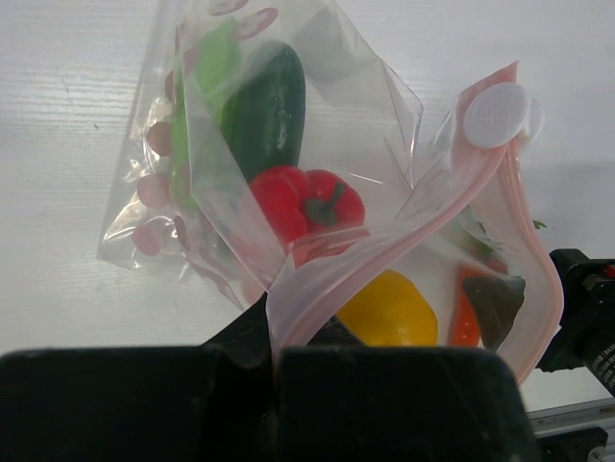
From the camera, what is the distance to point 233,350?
0.073m

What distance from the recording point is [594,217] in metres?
0.399

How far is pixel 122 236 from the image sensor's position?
0.991 feet

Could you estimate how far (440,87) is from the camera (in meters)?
0.324

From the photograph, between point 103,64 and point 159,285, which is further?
point 159,285

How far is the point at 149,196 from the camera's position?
29.6 centimetres

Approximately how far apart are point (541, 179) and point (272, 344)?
15.22 inches

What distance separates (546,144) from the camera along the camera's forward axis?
362mm

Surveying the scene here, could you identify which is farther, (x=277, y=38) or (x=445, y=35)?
(x=445, y=35)

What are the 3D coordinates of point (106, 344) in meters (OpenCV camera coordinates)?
(-0.178, 0.094, 0.325)

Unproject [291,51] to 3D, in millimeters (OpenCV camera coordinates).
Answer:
(-14, -143, 290)

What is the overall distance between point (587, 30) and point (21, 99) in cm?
47.0

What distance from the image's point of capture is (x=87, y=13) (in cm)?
25.7

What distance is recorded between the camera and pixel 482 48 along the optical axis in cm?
32.3

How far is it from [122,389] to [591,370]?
30.1 cm

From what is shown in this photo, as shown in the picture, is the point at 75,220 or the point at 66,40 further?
the point at 75,220

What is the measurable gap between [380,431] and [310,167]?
29.8 cm
